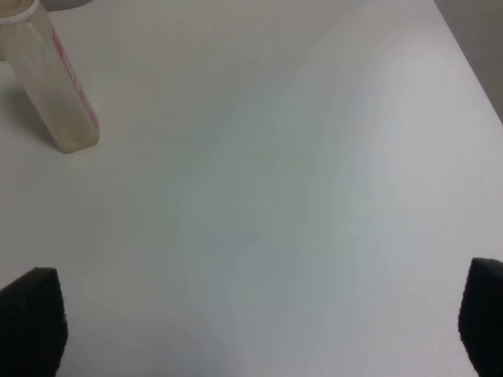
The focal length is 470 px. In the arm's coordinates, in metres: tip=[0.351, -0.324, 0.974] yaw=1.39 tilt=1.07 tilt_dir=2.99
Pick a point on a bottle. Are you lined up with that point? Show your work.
Bottle: pixel (32, 49)
Spot straight below the gripper: below the image
Offset right in the image ≈ -0.168 m
Offset up in the image ≈ 0.251 m
Image right, in the arm's axes = (cos(yaw), sin(yaw)) = (cos(1.39), sin(1.39)) = (0.180, 0.984)
Image up, in the arm's axes = (-sin(yaw), cos(yaw)) = (-0.984, 0.180)
Move = offset right * image right + offset up * image up = -0.168 * (0.180, 0.984) + 0.251 * (-0.984, 0.180) = (-0.277, -0.120) m
New position = tip + move = (0.351, -0.324) + (-0.277, -0.120) = (0.074, -0.444) m
Length of the move = sqrt((-0.277)^2 + (-0.120)^2) = 0.302 m
Lined up (within 0.02 m)? 0.302 >= 0.02, so no
